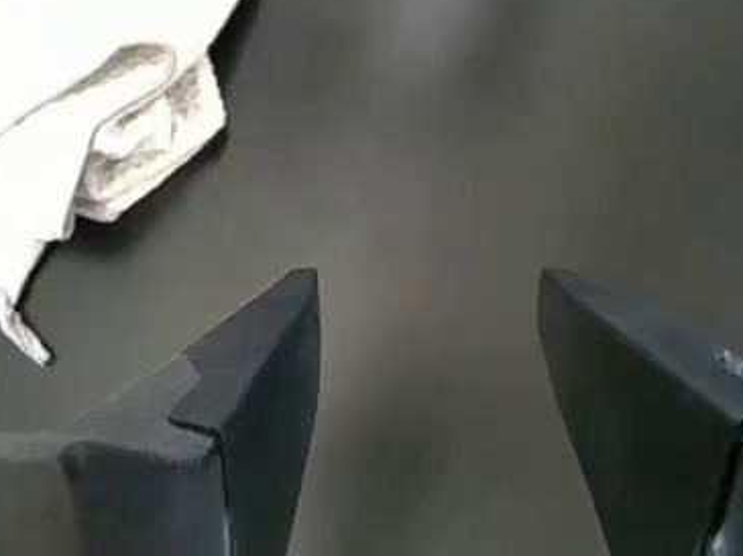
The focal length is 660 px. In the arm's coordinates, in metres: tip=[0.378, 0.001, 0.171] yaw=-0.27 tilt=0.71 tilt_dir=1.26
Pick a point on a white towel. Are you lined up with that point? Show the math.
White towel: at (33, 106)
Going straight down, the gripper lands at: (382, 389)
Gap right in the picture ~ -0.140 m
Gap up in the picture ~ 0.103 m
Picture right, in the arm's axes = (cos(yaw), sin(yaw)) = (cos(-0.27), sin(-0.27)) = (0.964, -0.267)
Picture up, in the arm's axes = (-sin(yaw), cos(yaw)) = (0.267, 0.964)
Move = gap right * picture right + gap up * picture up = -0.140 * (0.964, -0.267) + 0.103 * (0.267, 0.964) = (-0.107, 0.137) m
Target = tip + move = (0.378, 0.001) + (-0.107, 0.137) = (0.271, 0.138) m
Distance to move = sqrt((-0.107)**2 + 0.137**2) = 0.174 m
Lined up (within 0.02 m)? 0.174 >= 0.02, so no
